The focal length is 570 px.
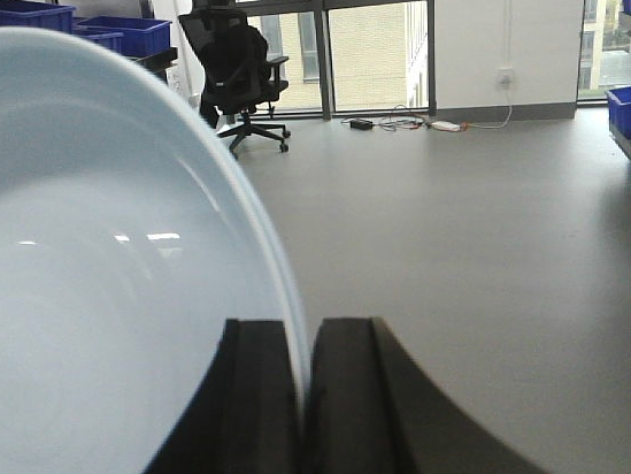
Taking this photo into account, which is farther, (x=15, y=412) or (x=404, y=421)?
(x=15, y=412)

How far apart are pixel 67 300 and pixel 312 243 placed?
231.1cm

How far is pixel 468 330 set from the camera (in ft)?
5.924

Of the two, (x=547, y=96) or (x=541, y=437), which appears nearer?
(x=541, y=437)

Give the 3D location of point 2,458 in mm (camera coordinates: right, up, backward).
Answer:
(-91, -65, -170)

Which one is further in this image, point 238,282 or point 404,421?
point 238,282

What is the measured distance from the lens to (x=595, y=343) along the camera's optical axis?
169.8 centimetres

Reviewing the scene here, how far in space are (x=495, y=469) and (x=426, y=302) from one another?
6.384ft

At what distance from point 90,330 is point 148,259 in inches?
1.02

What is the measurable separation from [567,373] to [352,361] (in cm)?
167.9

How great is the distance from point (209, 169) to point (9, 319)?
7.9cm

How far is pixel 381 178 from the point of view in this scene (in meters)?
3.127

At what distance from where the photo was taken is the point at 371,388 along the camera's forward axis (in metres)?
0.096

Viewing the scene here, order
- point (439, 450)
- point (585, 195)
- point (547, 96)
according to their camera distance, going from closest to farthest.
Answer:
point (439, 450) → point (585, 195) → point (547, 96)

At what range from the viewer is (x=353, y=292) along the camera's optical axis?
2.072 meters

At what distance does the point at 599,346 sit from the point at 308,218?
1400 mm

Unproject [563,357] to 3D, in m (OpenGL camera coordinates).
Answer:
(0.700, -0.337, -1.659)

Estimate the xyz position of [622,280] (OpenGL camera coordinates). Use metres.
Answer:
(1.041, -0.144, -1.988)

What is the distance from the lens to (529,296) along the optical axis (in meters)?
1.953

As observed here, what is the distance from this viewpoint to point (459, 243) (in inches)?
92.43

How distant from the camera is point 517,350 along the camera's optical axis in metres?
1.704

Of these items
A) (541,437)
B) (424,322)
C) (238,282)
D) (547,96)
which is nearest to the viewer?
(238,282)

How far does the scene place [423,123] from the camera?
405.9 cm
